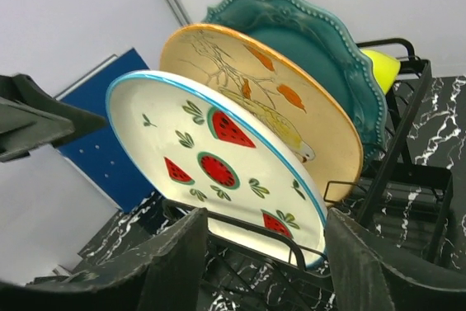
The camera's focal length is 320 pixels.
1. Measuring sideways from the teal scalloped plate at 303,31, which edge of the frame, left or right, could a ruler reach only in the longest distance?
Left
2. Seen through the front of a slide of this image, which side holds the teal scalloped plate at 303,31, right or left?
Right
